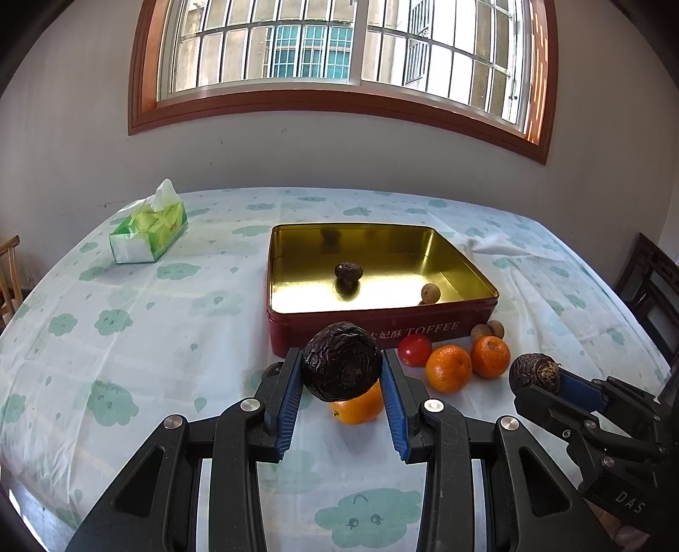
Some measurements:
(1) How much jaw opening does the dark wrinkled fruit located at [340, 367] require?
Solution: 3.6 cm
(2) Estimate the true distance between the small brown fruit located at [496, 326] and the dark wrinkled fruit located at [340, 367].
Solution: 22.0 cm
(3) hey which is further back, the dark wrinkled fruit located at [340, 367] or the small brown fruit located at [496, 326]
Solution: the small brown fruit
